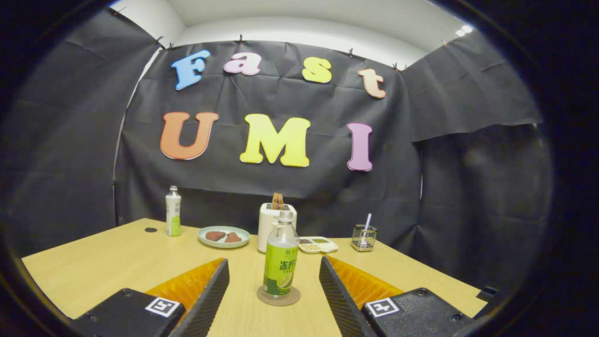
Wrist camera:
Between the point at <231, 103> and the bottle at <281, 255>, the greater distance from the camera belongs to the point at <231, 103>.
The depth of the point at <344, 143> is 96.4 cm.
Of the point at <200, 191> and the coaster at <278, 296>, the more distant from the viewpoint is the point at <200, 191>.
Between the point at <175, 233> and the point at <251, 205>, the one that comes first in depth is the point at <175, 233>.
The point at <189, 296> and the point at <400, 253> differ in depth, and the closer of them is the point at <189, 296>.
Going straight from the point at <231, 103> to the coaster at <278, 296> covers 96.3 cm.
